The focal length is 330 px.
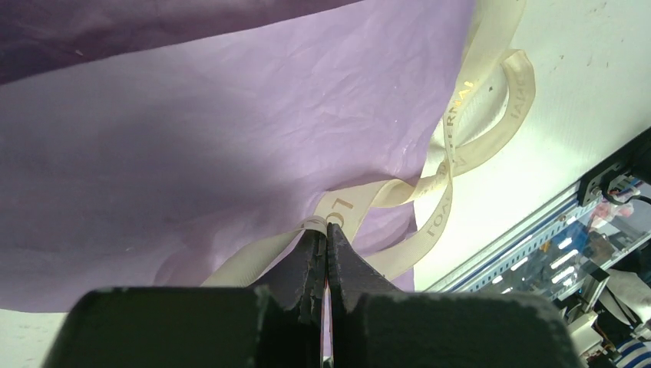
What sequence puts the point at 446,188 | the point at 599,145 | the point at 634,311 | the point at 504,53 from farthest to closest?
the point at 634,311 → the point at 599,145 → the point at 446,188 → the point at 504,53

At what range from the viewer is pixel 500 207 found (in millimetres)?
373

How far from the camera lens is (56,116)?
144 millimetres

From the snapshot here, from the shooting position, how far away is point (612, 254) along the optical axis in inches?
30.67

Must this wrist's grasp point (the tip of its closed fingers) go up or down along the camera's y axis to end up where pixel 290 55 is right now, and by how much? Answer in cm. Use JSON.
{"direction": "up", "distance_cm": 8.7}

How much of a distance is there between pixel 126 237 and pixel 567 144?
0.411m

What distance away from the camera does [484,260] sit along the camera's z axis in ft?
1.474

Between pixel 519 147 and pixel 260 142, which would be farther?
pixel 519 147

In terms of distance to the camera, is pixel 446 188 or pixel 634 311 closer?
pixel 446 188

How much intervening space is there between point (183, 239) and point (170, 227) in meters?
0.013

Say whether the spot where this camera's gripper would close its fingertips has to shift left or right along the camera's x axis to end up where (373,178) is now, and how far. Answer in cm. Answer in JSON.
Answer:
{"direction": "right", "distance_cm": 3.3}

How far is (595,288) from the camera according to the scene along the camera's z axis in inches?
32.03

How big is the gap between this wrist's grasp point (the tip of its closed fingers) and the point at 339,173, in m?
0.088

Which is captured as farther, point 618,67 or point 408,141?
point 618,67

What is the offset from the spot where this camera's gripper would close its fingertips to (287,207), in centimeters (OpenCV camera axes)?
(-2.8, -0.8, 8.0)

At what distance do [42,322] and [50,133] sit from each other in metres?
0.139

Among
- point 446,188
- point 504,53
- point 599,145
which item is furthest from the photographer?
point 599,145

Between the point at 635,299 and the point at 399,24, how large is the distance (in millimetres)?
2896

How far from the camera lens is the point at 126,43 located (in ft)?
0.455

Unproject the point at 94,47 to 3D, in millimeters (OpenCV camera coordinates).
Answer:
(-97, -59, 135)

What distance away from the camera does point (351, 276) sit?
0.086 meters

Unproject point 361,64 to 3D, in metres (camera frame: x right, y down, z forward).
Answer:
(0.017, -0.072, 0.188)

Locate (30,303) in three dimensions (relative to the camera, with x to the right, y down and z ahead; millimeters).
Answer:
(-174, 64, 192)

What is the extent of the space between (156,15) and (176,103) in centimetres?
3.9

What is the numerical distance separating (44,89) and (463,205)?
325mm

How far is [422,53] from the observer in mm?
199

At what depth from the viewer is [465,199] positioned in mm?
332
